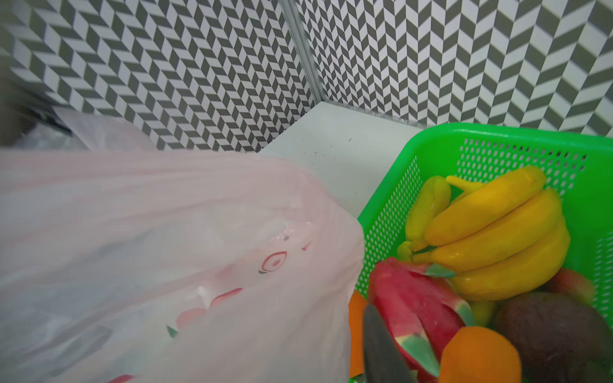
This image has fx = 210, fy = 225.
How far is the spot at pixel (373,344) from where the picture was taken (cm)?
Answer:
7.0 cm
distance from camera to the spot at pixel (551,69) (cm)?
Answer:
29.2 cm
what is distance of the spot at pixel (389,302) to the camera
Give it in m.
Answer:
0.210 m
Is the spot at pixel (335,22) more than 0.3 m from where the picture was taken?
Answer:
Yes
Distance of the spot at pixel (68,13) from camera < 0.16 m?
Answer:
No
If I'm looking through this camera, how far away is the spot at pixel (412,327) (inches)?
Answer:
7.5 in
